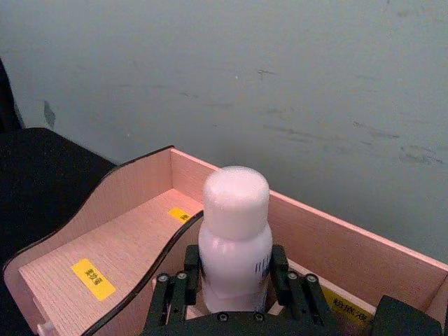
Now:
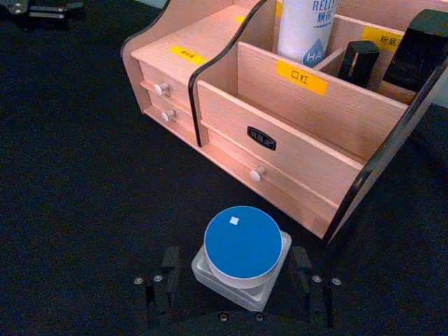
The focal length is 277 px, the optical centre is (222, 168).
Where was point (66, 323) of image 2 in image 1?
out of view
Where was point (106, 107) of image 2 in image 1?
out of view
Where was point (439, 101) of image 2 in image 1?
hidden
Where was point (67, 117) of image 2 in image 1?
out of view
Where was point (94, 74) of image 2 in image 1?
out of view
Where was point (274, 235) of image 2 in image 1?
out of view
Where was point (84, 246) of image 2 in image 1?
out of view
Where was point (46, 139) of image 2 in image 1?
out of view
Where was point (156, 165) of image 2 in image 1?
out of view
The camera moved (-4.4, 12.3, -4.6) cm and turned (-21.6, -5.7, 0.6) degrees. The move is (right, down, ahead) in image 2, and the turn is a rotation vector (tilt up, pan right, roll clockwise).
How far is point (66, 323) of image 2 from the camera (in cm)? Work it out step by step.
Match in image 1: out of view, so can't triangulate
Estimated depth ≈ 21.1 cm
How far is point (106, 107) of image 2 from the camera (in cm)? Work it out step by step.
Match in image 1: out of view, so can't triangulate
Estimated depth ≈ 38.2 cm
